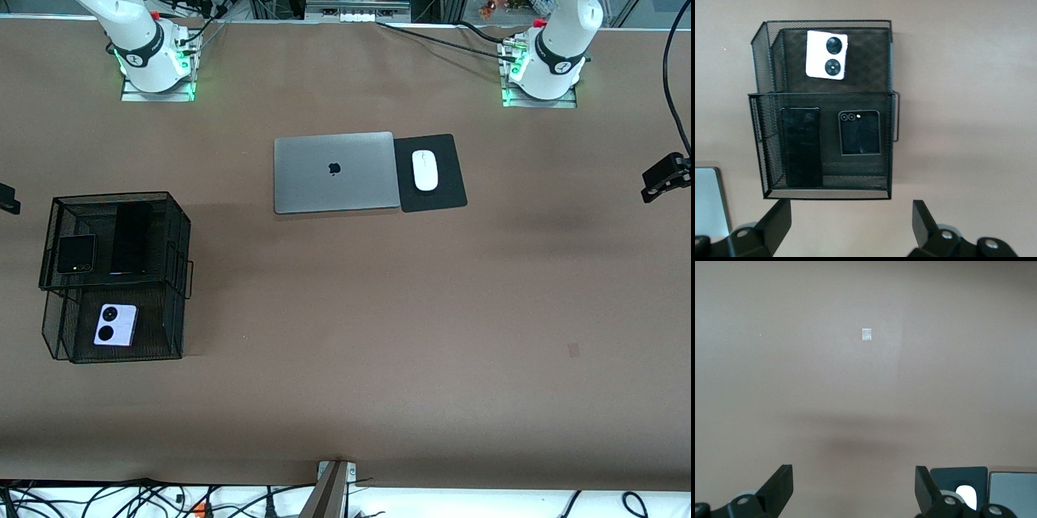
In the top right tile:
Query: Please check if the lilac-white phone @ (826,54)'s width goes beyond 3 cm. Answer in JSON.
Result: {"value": true}
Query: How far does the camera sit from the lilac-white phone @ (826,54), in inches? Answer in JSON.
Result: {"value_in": 16}
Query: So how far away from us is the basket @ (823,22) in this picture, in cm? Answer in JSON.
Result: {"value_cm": 45}
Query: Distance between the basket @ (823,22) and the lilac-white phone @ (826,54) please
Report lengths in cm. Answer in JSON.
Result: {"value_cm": 11}
